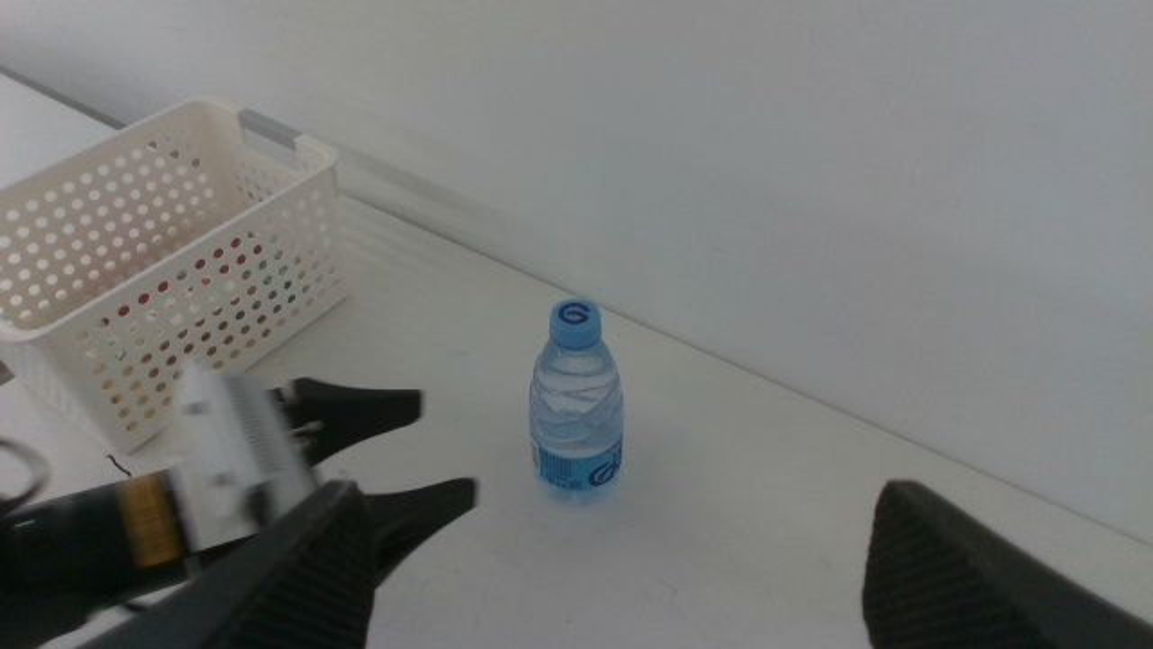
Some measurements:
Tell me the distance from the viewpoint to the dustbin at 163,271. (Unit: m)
0.553 m.
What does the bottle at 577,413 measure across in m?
0.059 m.
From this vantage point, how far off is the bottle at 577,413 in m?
0.514 m.
